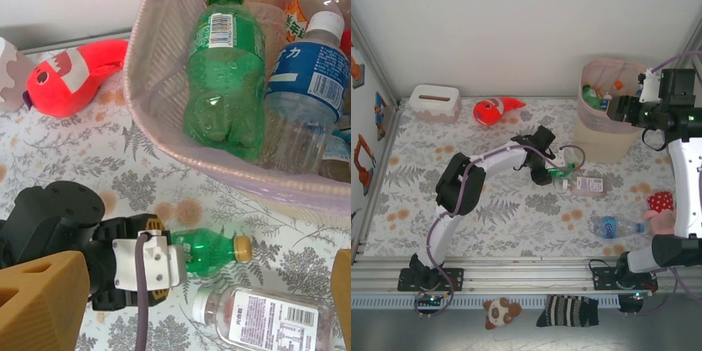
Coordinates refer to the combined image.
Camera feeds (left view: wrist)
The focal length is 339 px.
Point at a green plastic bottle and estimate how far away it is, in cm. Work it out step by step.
Position in the image: (211, 250)
Endpoints: (209, 230), (215, 272)
Size in the image = sqrt((215 - 209)^2 + (272 - 230)^2) = 42 px
Physical size: about 5.1 cm
Depth = focal length * physical size / size in the image = 339 * 5.1 / 42 = 41.2 cm
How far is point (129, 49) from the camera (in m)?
0.219
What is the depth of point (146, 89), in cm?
22.1
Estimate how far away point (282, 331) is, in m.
0.362
